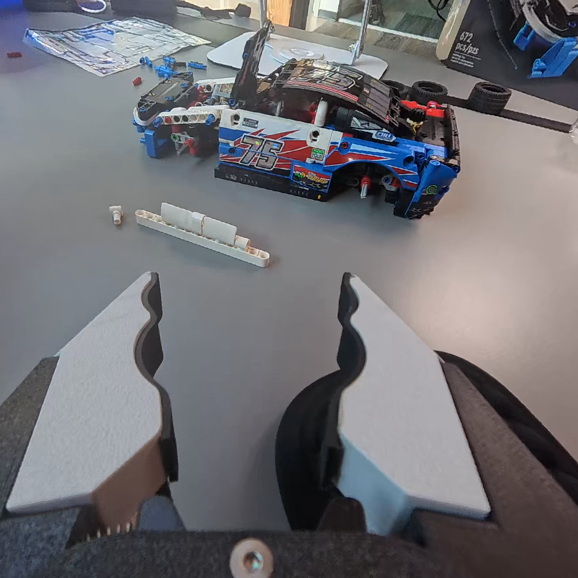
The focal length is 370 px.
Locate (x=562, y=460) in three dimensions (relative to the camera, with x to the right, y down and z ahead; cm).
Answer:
(11.6, 7.5, 16.5)

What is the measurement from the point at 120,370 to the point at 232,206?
0.739 ft

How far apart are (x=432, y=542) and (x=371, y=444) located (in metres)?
0.02

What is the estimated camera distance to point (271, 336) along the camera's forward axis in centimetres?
21.1

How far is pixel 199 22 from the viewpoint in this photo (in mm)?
617

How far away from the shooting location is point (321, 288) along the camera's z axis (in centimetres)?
24.3

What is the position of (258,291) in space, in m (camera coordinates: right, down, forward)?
(-0.021, 0.003, 0.233)

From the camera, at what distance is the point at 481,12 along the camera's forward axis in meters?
0.54

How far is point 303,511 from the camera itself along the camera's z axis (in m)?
0.14

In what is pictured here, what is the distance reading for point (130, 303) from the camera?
4.19 inches

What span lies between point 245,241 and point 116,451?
18.8cm

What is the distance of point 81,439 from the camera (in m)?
0.07

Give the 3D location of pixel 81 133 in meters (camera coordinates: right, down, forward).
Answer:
(-0.198, -0.145, 0.335)

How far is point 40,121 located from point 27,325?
0.829ft

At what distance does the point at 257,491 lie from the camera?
15.3 cm

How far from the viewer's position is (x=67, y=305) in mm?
203
